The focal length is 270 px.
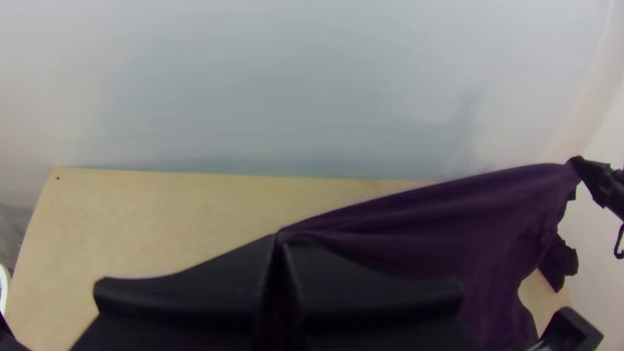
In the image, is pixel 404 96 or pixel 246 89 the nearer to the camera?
pixel 246 89

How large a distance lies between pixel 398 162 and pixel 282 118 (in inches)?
10.71

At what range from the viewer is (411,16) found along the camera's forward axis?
31.0 centimetres

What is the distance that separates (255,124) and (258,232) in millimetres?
161

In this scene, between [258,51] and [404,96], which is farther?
[404,96]

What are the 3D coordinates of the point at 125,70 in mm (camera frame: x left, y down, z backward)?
(236, -138, -265)

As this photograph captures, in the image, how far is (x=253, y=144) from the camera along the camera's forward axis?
1.370 feet

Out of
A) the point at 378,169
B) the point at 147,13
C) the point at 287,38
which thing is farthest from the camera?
the point at 378,169

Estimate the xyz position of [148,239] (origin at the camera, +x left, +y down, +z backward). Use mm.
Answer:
(222, 90, -311)

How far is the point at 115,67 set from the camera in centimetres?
25.6

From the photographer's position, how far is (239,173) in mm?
452

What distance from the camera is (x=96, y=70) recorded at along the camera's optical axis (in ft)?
0.808

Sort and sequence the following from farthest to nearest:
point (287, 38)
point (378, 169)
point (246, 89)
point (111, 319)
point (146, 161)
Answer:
1. point (378, 169)
2. point (146, 161)
3. point (246, 89)
4. point (287, 38)
5. point (111, 319)

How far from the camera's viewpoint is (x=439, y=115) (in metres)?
0.469

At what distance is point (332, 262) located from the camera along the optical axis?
6.8cm

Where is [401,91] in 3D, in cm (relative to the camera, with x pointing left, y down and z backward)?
(-15.1, -13.6, -41.0)

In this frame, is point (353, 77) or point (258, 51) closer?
point (258, 51)

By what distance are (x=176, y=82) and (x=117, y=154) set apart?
0.174 metres

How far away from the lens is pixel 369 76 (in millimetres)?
376

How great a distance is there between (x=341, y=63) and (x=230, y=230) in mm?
282

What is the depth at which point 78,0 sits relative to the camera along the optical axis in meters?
0.169

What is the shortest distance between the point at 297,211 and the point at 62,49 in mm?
424
